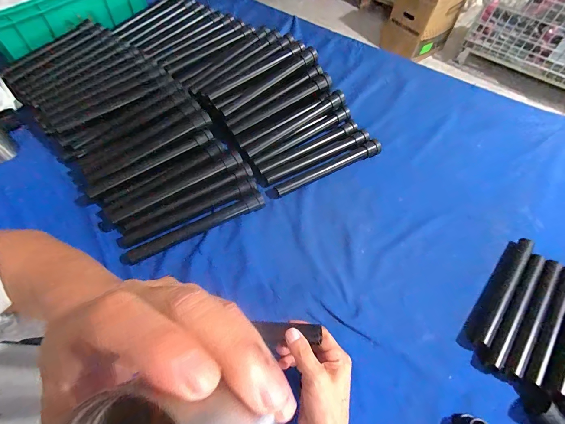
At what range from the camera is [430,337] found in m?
0.438

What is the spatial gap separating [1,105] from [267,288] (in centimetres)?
69.5

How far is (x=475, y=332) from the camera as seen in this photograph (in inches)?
17.12

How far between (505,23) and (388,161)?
1692mm

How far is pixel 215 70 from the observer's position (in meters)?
0.663

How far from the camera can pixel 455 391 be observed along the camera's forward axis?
40.6cm

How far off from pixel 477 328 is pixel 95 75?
2.837ft

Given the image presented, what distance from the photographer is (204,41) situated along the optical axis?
0.721m

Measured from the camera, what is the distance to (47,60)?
0.653 m

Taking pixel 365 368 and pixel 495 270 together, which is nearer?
pixel 365 368

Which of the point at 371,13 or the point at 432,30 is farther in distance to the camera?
the point at 371,13

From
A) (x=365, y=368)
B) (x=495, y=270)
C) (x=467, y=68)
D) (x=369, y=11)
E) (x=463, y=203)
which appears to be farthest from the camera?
(x=369, y=11)

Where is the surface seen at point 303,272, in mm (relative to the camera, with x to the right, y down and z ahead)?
(35, 103, 498)

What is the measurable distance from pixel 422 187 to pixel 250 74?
1.412ft

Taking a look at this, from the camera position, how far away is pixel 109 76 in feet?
2.095

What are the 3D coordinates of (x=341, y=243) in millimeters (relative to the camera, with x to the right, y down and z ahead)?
(103, 56, 515)

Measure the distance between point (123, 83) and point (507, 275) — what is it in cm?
81.2

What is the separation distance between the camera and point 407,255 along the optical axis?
506 millimetres

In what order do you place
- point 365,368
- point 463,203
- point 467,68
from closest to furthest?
1. point 365,368
2. point 463,203
3. point 467,68

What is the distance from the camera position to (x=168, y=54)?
0.686 m

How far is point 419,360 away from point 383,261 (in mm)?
153

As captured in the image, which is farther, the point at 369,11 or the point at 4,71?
the point at 369,11

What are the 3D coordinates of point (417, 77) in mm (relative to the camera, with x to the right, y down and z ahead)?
(352, -351, 769)
